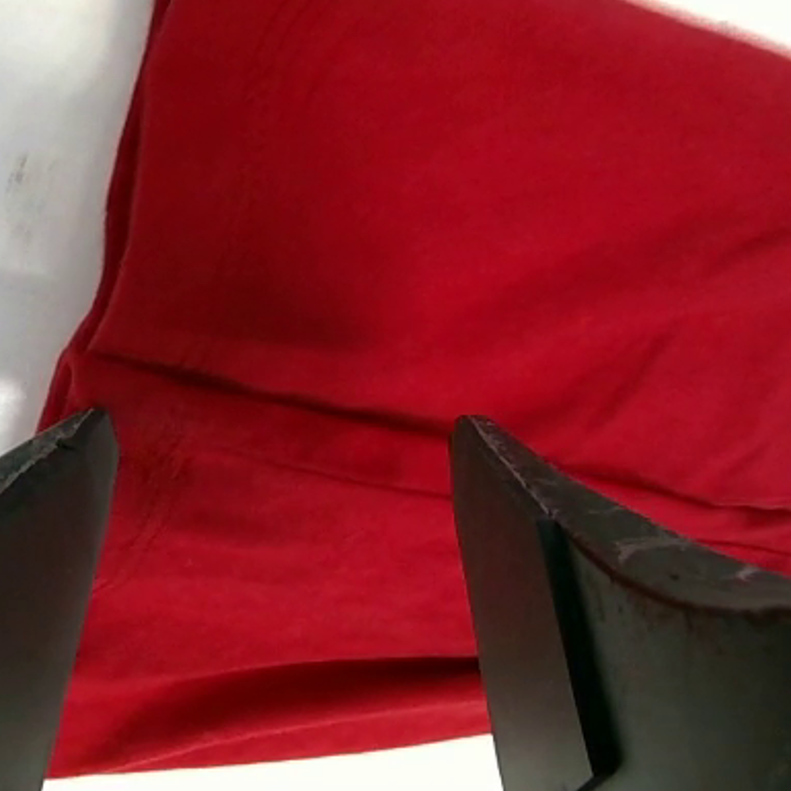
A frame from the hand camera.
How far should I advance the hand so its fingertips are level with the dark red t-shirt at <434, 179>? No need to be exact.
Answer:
5 cm ahead.
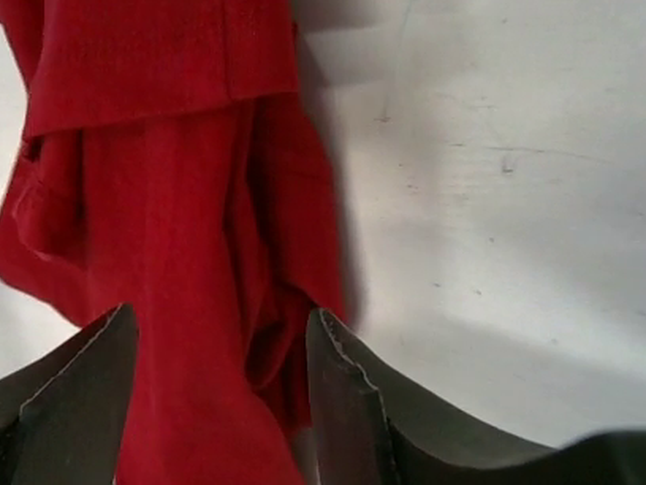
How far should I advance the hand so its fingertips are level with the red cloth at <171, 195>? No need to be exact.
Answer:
5 cm ahead.
